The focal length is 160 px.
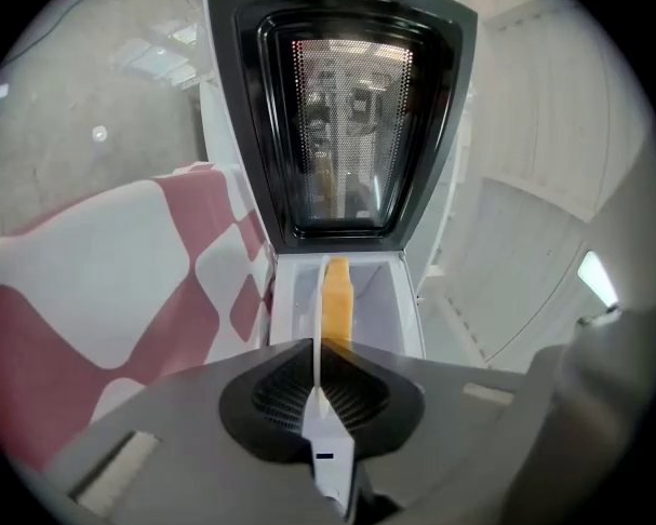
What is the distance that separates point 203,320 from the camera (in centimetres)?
11.0

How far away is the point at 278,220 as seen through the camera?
218 millimetres

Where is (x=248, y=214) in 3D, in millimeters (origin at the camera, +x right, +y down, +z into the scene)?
(-108, -65, 201)

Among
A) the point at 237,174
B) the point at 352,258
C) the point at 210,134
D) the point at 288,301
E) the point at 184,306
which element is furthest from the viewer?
the point at 210,134

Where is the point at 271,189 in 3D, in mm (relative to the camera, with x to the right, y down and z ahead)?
(-67, -88, 179)

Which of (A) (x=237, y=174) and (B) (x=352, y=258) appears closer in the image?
(A) (x=237, y=174)

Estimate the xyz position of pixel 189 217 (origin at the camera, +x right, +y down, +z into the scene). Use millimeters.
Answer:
(-103, -34, 96)

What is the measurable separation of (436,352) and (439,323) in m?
0.55

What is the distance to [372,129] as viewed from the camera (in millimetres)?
139

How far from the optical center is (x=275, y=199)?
0.19 m

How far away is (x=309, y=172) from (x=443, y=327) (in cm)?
310.7

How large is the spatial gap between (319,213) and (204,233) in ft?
0.50

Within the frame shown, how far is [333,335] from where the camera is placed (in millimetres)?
110

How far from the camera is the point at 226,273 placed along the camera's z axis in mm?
150

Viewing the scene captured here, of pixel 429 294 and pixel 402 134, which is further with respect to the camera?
pixel 429 294

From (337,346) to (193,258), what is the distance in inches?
4.82

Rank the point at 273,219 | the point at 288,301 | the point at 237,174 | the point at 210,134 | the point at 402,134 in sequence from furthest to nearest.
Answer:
the point at 210,134 → the point at 288,301 → the point at 273,219 → the point at 237,174 → the point at 402,134

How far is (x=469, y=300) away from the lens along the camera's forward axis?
1.85m

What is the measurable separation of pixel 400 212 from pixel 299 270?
0.19 meters

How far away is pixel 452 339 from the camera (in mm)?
2061

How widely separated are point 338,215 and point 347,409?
0.724 ft

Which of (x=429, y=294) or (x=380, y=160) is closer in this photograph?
(x=380, y=160)

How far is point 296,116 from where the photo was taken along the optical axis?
0.12m
